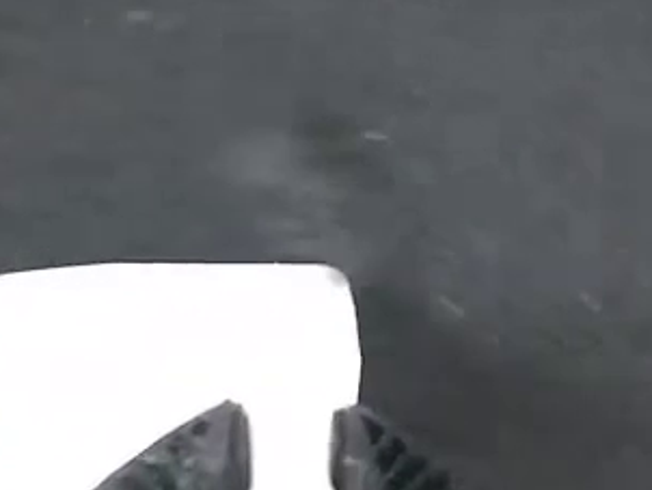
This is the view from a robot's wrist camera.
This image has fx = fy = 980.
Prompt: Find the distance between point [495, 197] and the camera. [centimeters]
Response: 11.9 centimeters, roughly.

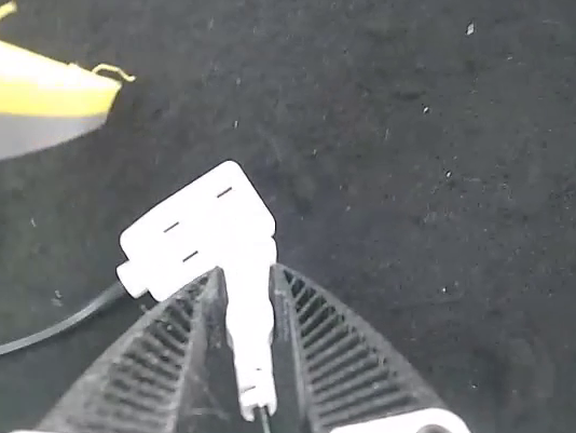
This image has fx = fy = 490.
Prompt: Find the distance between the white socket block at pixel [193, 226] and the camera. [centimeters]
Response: 16.9 centimeters, roughly.

